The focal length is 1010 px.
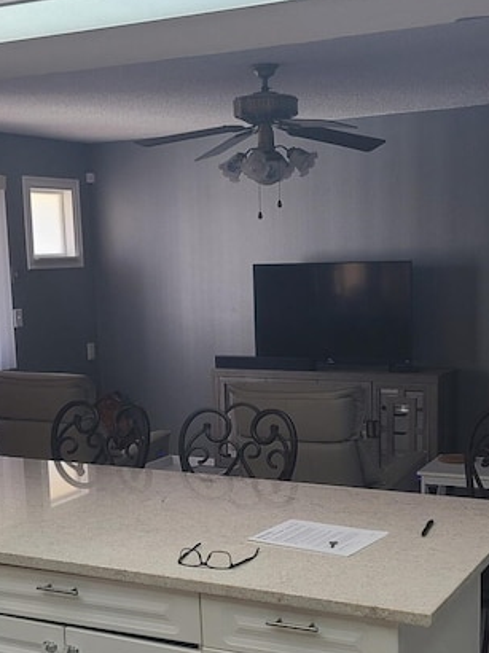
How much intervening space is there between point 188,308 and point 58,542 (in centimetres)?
571

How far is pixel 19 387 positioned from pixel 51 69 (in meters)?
2.42

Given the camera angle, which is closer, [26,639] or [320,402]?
[26,639]

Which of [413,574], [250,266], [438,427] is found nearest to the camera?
[413,574]

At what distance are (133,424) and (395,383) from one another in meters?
3.06

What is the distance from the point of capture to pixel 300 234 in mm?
7570

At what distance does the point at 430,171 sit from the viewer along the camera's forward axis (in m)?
7.02

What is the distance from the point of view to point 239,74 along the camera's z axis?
213 inches

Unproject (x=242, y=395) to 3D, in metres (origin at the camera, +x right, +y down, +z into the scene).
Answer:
(-0.01, 0.32, 4.66)

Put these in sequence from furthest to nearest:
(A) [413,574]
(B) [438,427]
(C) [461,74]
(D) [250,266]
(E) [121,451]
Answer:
(D) [250,266] > (B) [438,427] > (C) [461,74] > (E) [121,451] > (A) [413,574]

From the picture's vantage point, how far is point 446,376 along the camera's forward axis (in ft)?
22.1

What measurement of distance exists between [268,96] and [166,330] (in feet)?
10.9

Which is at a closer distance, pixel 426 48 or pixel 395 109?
pixel 426 48

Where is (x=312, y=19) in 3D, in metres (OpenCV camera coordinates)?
(0.18, -0.79, 2.70)

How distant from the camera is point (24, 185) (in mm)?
7740

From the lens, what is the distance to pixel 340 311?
7155 millimetres

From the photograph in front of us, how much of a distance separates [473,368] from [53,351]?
3259 mm

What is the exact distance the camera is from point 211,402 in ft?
25.7

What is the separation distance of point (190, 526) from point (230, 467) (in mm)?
1006

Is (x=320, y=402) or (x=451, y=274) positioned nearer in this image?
(x=320, y=402)

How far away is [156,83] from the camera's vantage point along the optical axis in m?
5.44

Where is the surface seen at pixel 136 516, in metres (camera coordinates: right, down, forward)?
(-0.29, 0.52, 2.70)

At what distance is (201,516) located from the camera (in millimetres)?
2679
